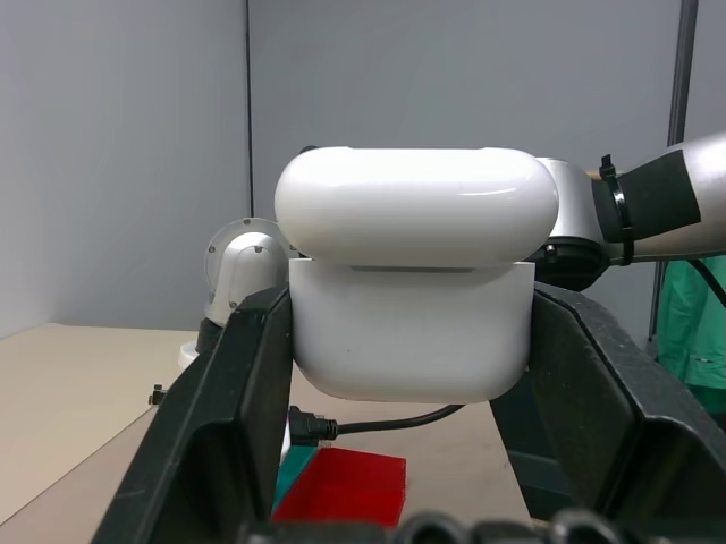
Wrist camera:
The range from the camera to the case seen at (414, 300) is 3 in.
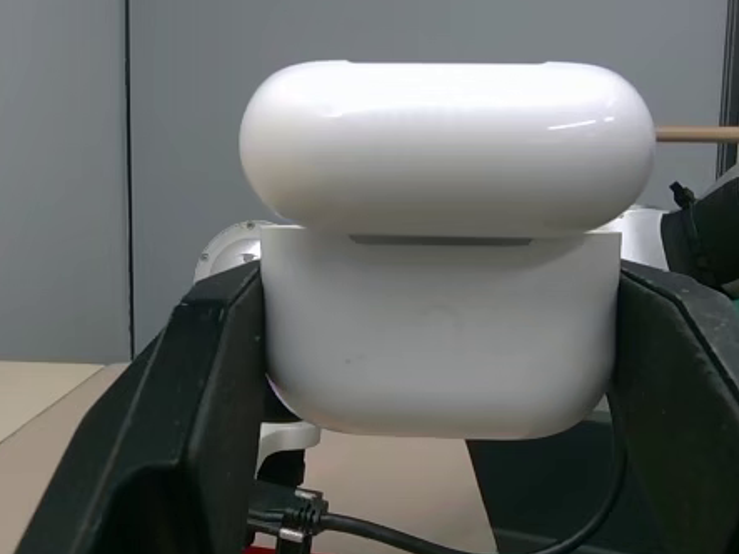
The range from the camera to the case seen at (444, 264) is 4 in.
